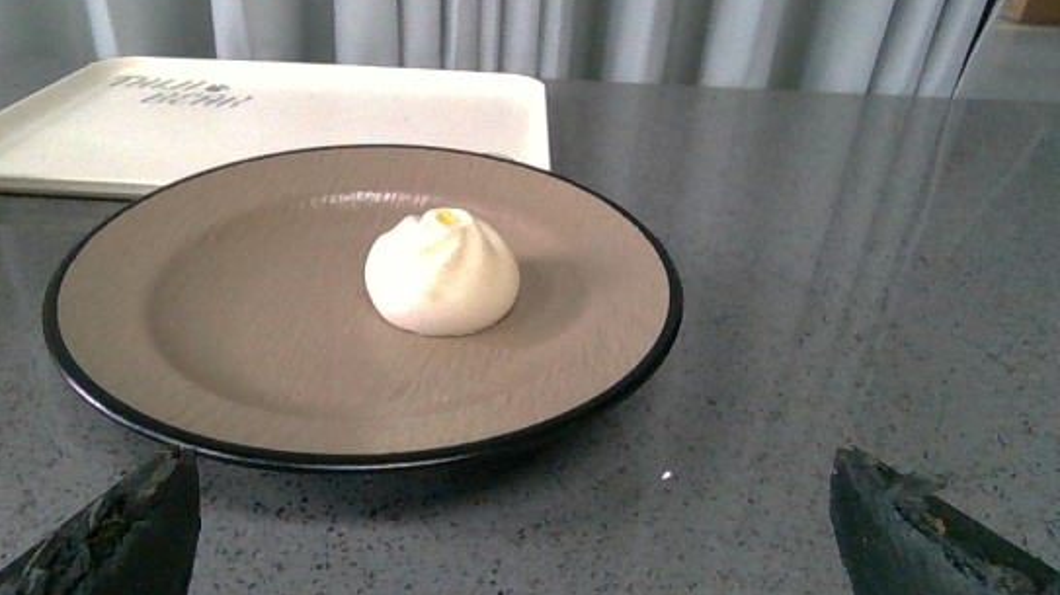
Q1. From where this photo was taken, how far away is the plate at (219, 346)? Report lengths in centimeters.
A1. 28.0

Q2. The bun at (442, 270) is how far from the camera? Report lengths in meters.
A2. 0.274

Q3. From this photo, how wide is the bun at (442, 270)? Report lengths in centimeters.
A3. 5.4

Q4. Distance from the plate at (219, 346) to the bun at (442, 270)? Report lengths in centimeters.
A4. 8.5

